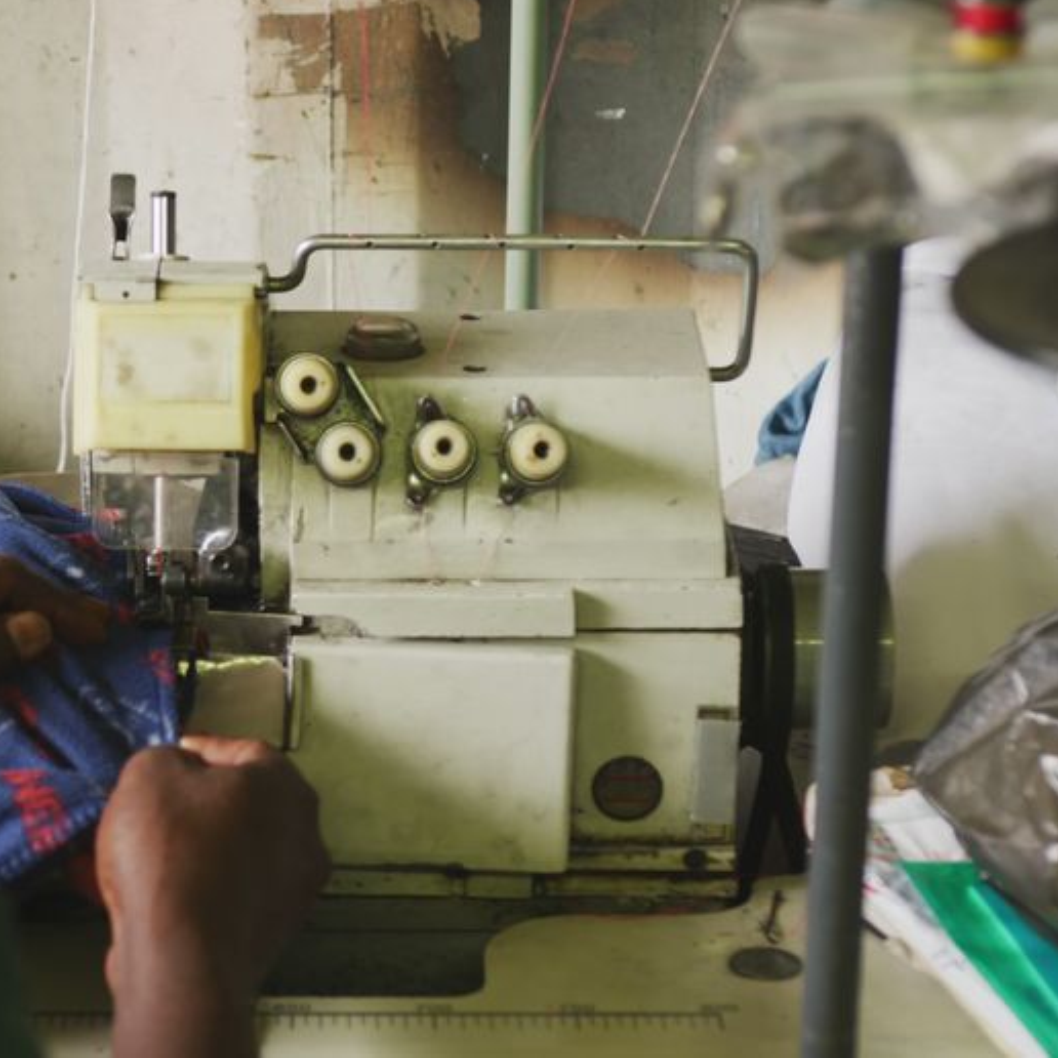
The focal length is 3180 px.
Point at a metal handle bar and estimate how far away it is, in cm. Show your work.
Pixel: (540, 245)
Opposite edges: (300, 245), (755, 283)
Apparent size = √((755 − 300)² + (283 − 245)²) = 457 px
True size ≈ 19.1 cm
Depth = focal length × true size ÷ apparent size = 3180 × 19.1 ÷ 457 = 132.9 cm
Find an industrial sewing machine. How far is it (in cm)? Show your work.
Pixel: (443, 585)
Opposite edges: (117, 179), (728, 897)
Apparent size = √((728 − 117)² + (897 − 179)²) = 943 px
True size ≈ 37.4 cm
Depth = focal length × true size ÷ apparent size = 3180 × 37.4 ÷ 943 = 126.1 cm
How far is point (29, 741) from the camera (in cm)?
122.9
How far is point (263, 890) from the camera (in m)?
1.150
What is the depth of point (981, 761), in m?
1.197
